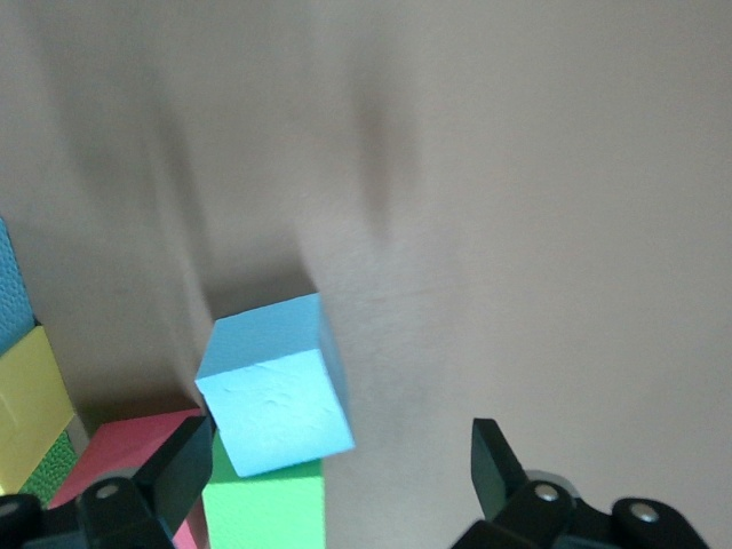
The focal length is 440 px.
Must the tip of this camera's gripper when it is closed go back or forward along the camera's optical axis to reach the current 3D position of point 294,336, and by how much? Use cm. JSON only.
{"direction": "forward", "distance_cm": 3.1}

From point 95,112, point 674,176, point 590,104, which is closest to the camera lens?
point 95,112

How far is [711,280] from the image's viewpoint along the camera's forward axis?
0.270 m

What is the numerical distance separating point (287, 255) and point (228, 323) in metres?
0.046

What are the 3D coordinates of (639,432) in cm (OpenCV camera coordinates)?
(19.1, 10.9, 31.1)

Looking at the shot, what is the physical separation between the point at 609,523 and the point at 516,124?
18.1 centimetres

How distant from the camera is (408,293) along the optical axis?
9.80 inches

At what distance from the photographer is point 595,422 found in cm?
30.2

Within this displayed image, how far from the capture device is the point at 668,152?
0.236m

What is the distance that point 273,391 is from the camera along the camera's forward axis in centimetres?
18.3

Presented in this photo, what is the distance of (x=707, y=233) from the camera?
0.843 ft

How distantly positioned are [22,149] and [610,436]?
1.258 ft

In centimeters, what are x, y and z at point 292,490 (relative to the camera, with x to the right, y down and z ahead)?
(-3.4, 9.2, 19.2)

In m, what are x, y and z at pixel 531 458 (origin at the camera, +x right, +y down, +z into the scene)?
(0.113, 0.125, 0.307)

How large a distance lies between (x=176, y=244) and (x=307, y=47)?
11.4cm

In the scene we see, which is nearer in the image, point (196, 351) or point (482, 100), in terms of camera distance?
point (482, 100)

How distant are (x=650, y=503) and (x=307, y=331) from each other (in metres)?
0.139

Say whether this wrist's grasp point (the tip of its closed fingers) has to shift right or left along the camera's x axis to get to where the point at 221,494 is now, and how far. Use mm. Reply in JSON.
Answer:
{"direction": "left", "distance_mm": 53}

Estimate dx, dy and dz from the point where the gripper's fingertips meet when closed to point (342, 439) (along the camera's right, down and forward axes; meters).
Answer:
(-0.002, 0.008, 0.030)

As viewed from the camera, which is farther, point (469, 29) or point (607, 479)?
point (607, 479)

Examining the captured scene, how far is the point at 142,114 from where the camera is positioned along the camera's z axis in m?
0.199

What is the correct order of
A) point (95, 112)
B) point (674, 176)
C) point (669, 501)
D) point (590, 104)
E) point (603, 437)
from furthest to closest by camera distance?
point (669, 501)
point (603, 437)
point (674, 176)
point (590, 104)
point (95, 112)

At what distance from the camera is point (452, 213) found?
0.234m

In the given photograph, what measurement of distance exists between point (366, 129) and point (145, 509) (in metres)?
0.176

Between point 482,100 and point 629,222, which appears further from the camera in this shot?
point 629,222

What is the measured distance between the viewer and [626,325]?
10.81 inches

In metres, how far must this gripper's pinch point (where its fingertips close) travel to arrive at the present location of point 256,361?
0.048
